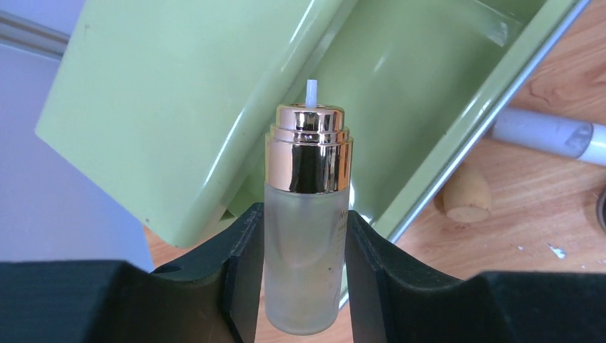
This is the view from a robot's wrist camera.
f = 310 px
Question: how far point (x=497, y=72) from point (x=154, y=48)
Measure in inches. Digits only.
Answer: 8.0

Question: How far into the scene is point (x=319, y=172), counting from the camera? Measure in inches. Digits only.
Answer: 4.6

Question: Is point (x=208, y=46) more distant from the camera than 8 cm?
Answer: yes

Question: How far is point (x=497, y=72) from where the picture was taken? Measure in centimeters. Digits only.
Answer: 17.3

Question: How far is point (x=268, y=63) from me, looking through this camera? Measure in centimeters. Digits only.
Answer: 17.2

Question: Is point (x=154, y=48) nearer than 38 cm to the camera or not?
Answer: yes

